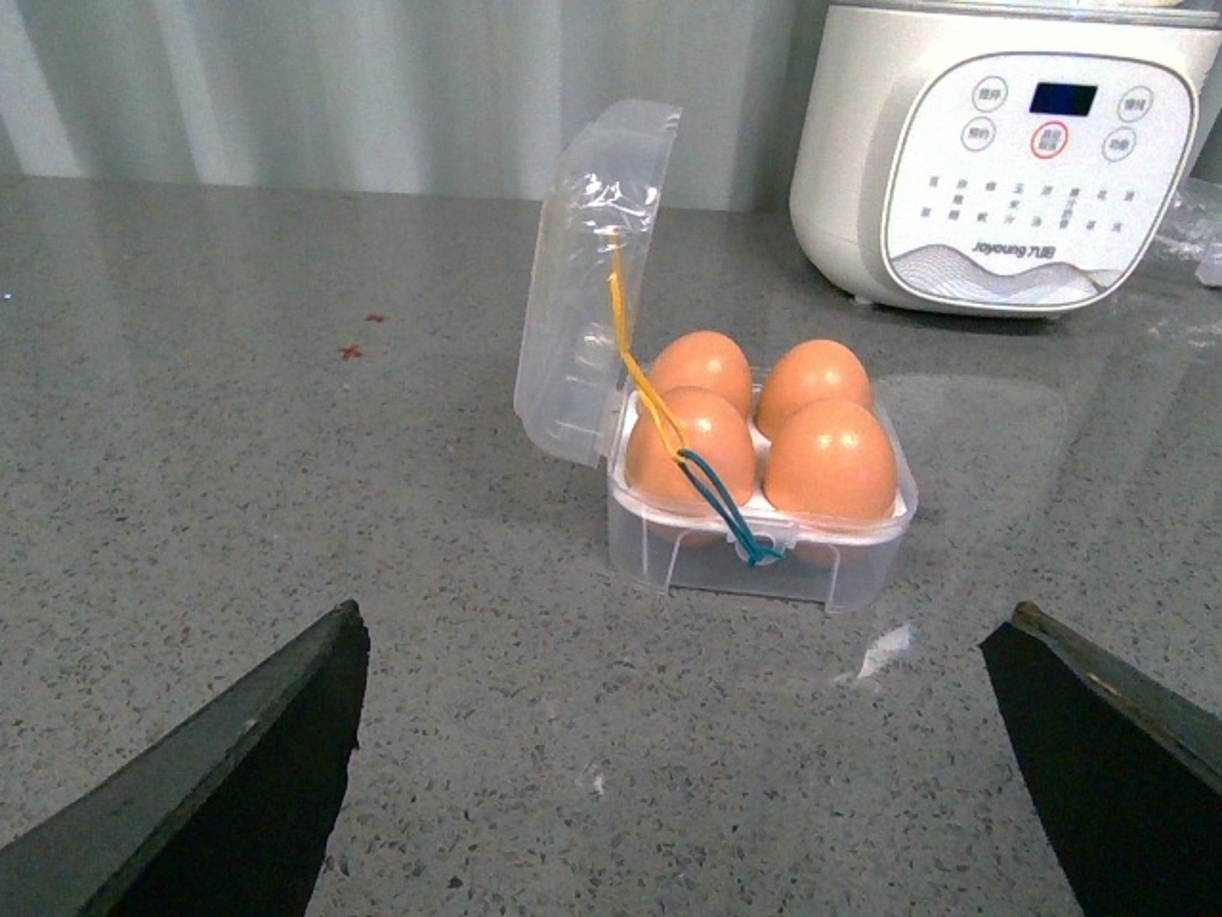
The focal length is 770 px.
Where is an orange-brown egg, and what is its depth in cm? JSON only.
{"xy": [833, 457], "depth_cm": 23.0}
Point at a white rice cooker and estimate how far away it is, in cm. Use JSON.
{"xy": [995, 153], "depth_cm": 39.4}
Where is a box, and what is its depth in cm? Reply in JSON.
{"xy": [575, 400], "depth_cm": 23.5}
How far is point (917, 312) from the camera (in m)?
0.48
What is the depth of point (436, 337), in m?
0.42
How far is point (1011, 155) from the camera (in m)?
0.39
